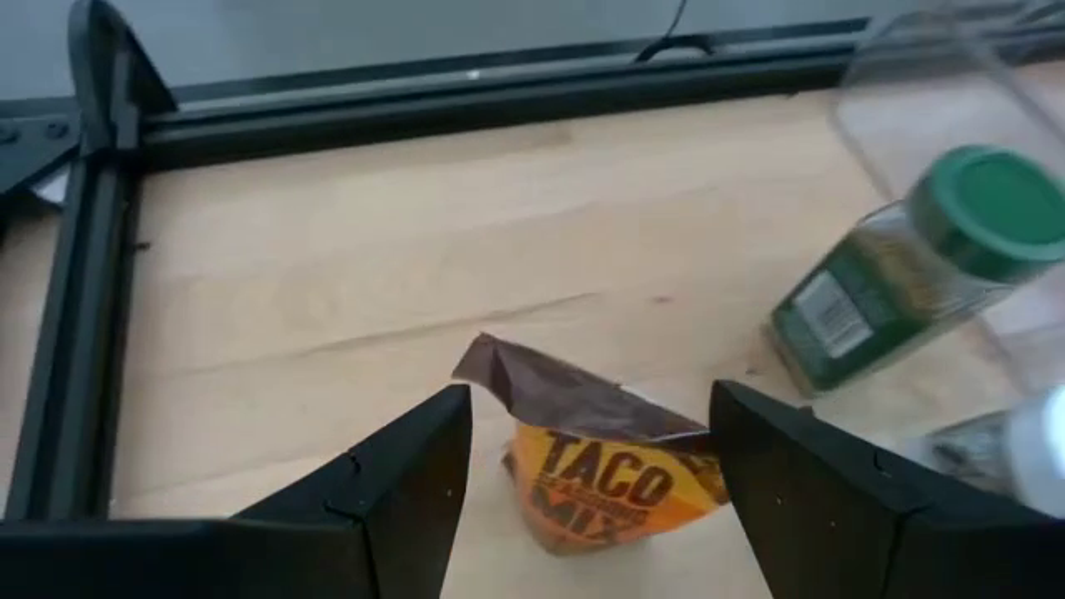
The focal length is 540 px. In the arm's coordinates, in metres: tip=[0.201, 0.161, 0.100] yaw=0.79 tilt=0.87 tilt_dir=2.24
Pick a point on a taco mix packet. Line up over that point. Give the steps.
Taco mix packet: pixel (608, 458)
Where the gripper would land: (524, 497)
Error right in the picture: about 0.003 m
Error up in the picture: about -0.012 m (measured parallel to the ground, though from here the point appears above the landing spot)
Picture right, in the arm's axes = (cos(yaw), sin(yaw)) = (cos(0.79), sin(0.79)) = (0.704, 0.710)
Picture up, in the arm's axes = (-sin(yaw), cos(yaw)) = (-0.710, 0.704)
Move = error right * picture right + error up * picture up = 0.003 * (0.704, 0.710) + (-0.012) * (-0.710, 0.704) = (0.011, -0.006) m
Goal = tip + move = (0.201, 0.161) + (0.011, -0.006) = (0.212, 0.155) m
Length of the move = sqrt(0.011^2 + (-0.006)^2) = 0.013 m
Already lined up (within 0.02 m)? 0.013 < 0.02, so yes
